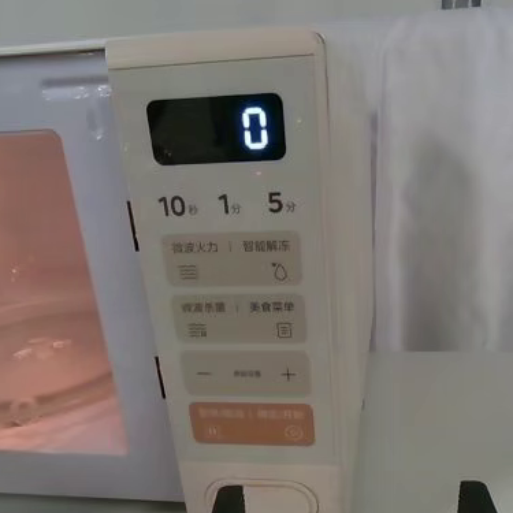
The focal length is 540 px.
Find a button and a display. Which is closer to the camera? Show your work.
Button: pixel (282, 502), depth ~ 26.9 cm
Display: pixel (207, 129), depth ~ 20.4 cm
Compare the depths: 20.4 < 26.9
Closer: display
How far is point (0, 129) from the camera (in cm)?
21.3
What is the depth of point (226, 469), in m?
0.264
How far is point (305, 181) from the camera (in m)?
0.209
